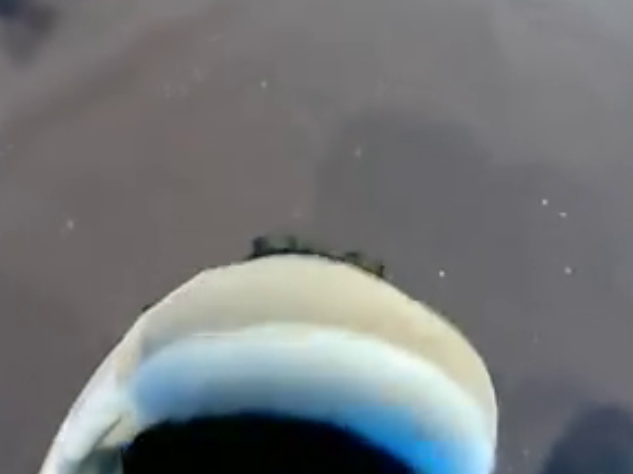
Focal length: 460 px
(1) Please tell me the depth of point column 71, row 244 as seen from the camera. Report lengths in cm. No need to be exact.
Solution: 15
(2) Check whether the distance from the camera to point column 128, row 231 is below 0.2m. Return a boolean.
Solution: true
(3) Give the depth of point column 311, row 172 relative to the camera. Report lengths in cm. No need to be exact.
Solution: 18
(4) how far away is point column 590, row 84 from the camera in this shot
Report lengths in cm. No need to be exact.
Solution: 23
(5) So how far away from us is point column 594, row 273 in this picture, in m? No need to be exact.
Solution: 0.19
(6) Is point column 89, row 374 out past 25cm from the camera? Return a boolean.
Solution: false
